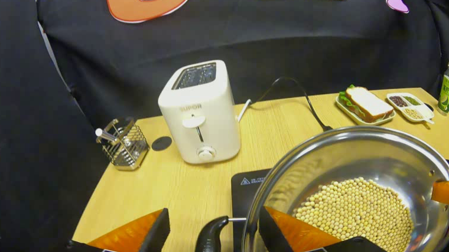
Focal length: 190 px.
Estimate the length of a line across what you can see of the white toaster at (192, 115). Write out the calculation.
Real size ≈ 11.2 cm
Opposite edges: (165, 121), (233, 107)
Size in the image = sqrt((233 - 165)^2 + (121 - 107)^2) = 69 px
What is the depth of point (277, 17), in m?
0.430
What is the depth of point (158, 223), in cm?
11.8
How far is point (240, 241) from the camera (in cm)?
18.7
